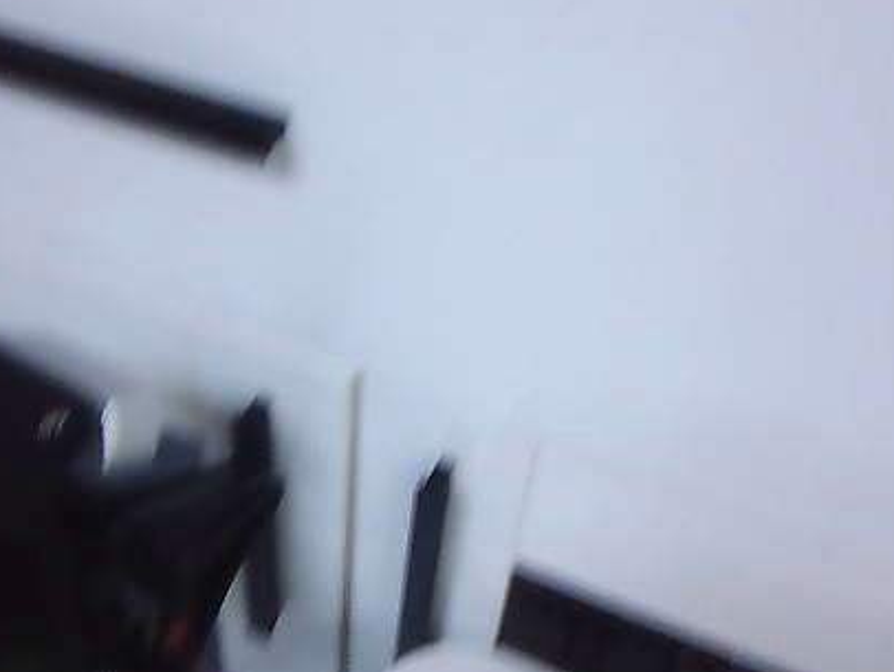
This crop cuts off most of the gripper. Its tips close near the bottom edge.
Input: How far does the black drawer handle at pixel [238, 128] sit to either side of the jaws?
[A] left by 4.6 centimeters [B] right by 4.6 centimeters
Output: [A] left by 4.6 centimeters
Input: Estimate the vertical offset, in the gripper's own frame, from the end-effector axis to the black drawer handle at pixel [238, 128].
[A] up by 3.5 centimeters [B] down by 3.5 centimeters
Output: [B] down by 3.5 centimeters
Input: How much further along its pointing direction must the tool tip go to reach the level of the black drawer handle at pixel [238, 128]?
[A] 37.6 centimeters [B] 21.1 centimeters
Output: [B] 21.1 centimeters
